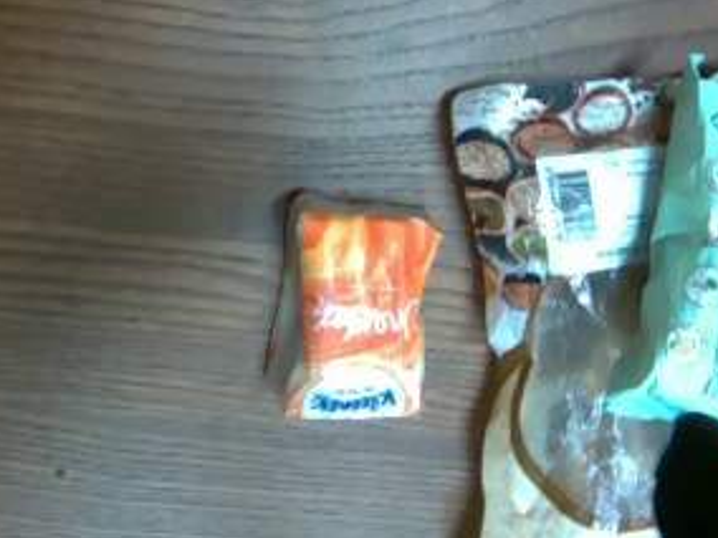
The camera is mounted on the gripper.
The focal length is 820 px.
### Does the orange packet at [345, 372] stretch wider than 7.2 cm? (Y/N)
N

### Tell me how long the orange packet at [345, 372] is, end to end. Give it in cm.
approximately 7.5 cm

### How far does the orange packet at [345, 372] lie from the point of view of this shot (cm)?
approximately 27.7 cm

